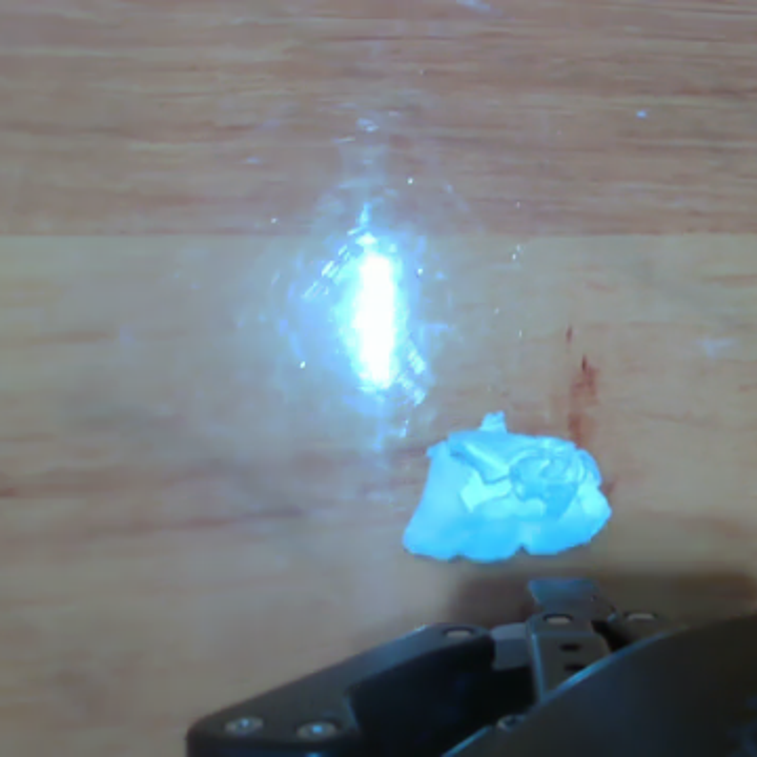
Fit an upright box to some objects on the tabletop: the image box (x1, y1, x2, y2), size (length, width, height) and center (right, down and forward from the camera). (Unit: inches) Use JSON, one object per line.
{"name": "crumpled light blue paper", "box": [404, 412, 612, 561], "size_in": [2.2, 1.8, 0.8], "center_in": [1.6, 1.5, 11.6]}

